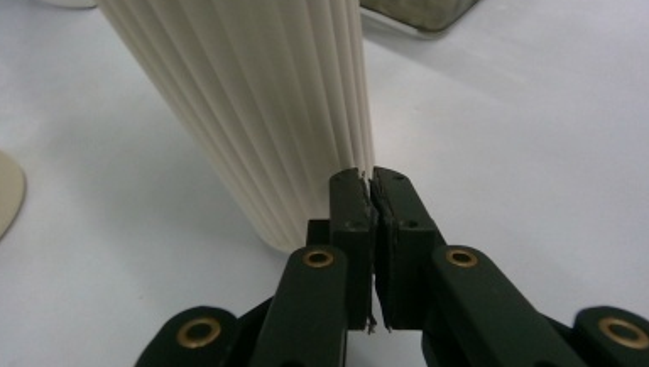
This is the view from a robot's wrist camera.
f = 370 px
Point x=257, y=109 — depth? In centimeters, please.
9.1
Camera-to-point x=144, y=310 range? In centimeters, please.
14.5
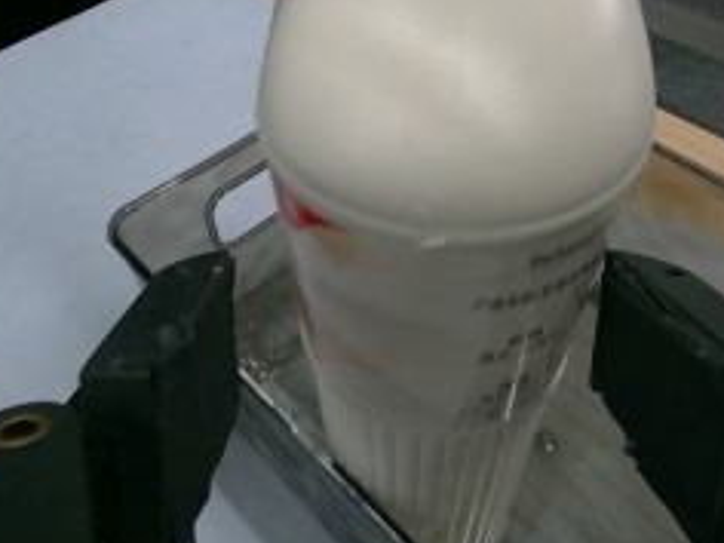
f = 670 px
Point x=388, y=369 — depth? In centimeters, please.
11.3
Camera-to-point x=575, y=348 range? In centimeters, please.
26.0
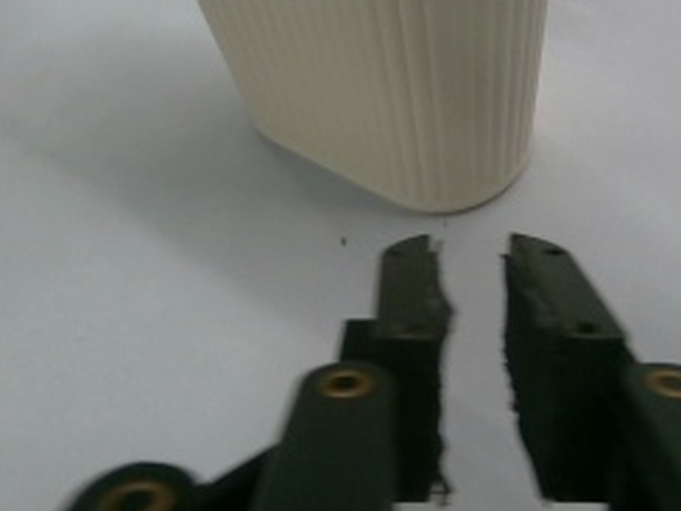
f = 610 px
Point x=654, y=434 — depth? In centimeters, please.
5.9
Camera-to-point x=632, y=48 range? In centimeters, please.
19.3
